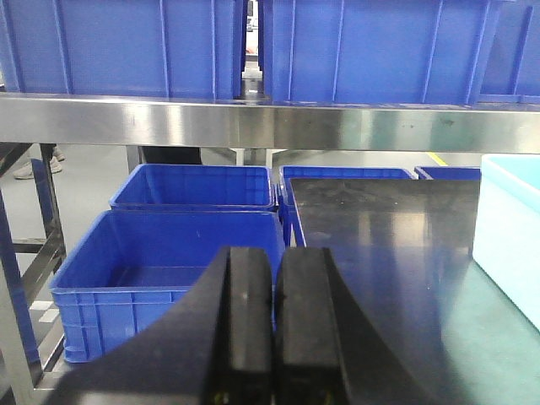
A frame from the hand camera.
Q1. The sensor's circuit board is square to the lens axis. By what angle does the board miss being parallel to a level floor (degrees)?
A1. 65 degrees

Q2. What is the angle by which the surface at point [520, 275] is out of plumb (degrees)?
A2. 5 degrees

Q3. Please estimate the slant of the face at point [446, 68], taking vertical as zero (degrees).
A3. 2 degrees

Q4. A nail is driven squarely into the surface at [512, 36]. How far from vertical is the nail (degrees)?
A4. 89 degrees

